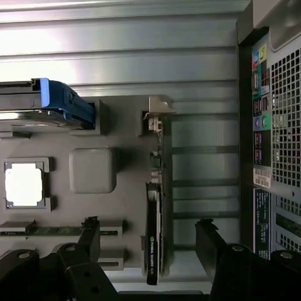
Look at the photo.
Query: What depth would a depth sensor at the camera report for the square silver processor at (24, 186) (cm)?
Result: 27.6
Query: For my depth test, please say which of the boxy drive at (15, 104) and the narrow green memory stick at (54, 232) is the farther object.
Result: narrow green memory stick
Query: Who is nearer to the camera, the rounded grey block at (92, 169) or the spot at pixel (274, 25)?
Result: rounded grey block at (92, 169)
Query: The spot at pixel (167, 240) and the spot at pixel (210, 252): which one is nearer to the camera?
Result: spot at pixel (210, 252)
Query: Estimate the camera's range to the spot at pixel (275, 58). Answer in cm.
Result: 23.7
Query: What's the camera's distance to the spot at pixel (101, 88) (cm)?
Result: 29.7
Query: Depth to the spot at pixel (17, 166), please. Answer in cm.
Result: 27.5
